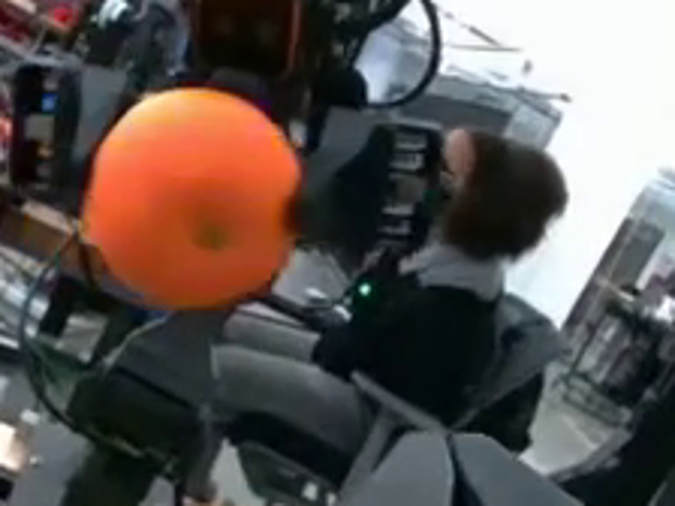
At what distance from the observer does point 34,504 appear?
0.698m

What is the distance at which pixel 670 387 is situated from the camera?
28.72 inches

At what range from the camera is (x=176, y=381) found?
2.244 ft

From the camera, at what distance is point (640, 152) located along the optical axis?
5.368 metres

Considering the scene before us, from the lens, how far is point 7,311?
109.24 inches

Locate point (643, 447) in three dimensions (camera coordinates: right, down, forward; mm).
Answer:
(235, 150, 734)

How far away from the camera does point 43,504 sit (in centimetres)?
70.2

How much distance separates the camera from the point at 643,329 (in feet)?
18.226

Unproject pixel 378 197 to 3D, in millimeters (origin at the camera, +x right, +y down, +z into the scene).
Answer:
(19, -25, 451)

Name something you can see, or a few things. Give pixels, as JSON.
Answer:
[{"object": "person", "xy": [477, 215]}]

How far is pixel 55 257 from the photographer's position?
1655mm
